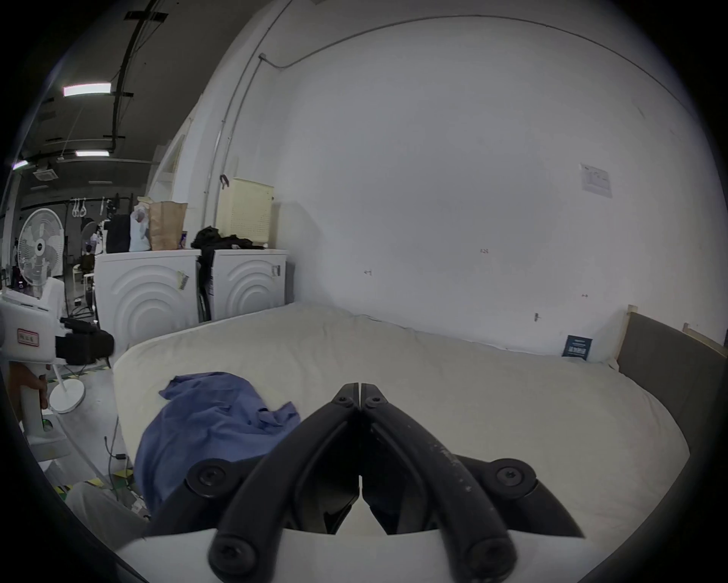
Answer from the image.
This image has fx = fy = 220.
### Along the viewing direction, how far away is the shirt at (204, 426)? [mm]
295 millimeters

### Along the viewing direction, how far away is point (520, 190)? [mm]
832 millimeters

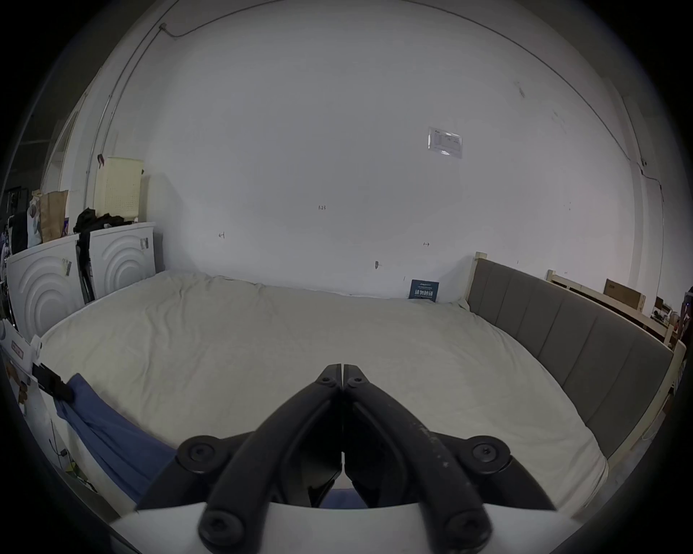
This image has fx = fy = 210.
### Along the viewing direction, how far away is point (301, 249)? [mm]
1152 millimeters

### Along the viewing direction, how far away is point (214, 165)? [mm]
1026 millimeters

